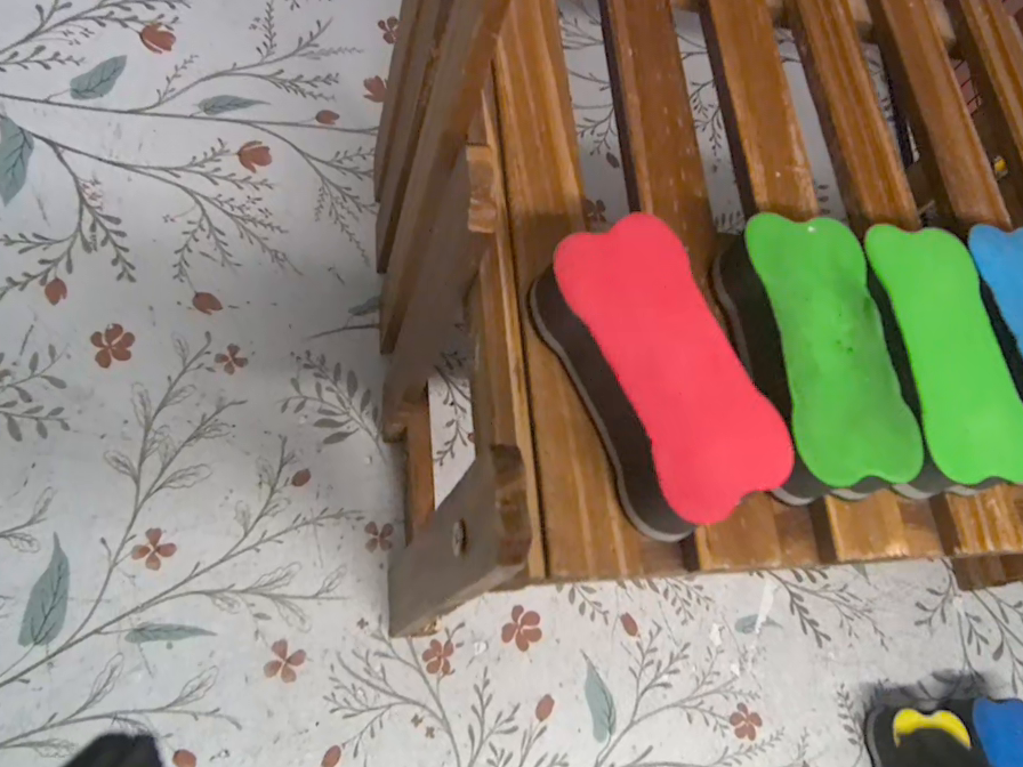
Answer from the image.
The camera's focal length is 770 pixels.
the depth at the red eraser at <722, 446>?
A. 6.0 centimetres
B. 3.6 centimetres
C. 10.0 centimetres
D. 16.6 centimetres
D. 16.6 centimetres
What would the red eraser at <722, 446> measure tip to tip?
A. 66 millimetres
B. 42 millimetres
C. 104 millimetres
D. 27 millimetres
A. 66 millimetres
